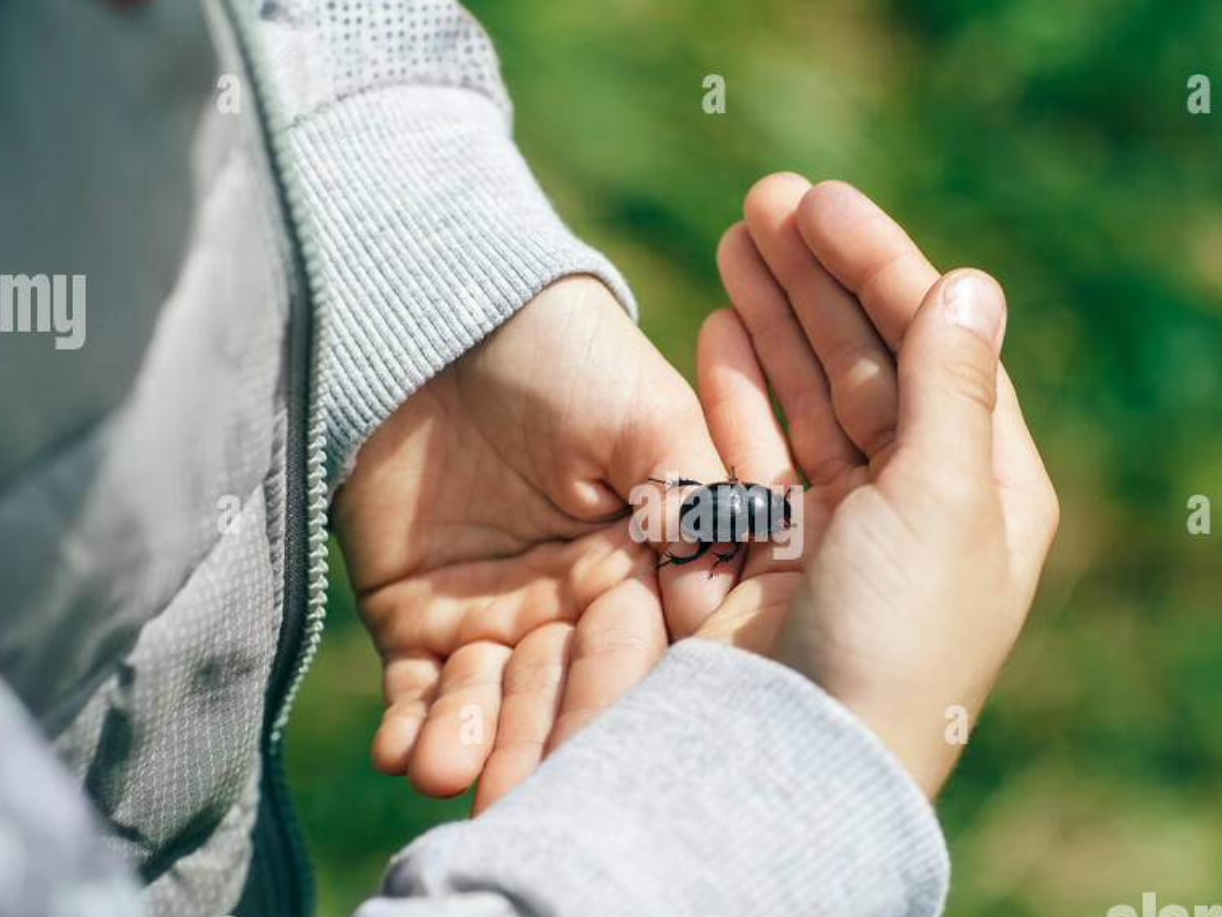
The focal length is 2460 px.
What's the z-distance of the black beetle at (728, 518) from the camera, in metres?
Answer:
It's roughly 0.579 metres from the lens.
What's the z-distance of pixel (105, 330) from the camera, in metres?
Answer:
It's roughly 0.409 metres from the lens.
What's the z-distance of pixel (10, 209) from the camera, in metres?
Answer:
It's roughly 0.386 metres from the lens.
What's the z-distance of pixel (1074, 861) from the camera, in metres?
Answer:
It's roughly 0.796 metres from the lens.
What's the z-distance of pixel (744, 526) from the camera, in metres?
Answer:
It's roughly 0.577 metres from the lens.
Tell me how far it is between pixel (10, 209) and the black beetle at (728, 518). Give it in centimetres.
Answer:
22.8 centimetres or so.
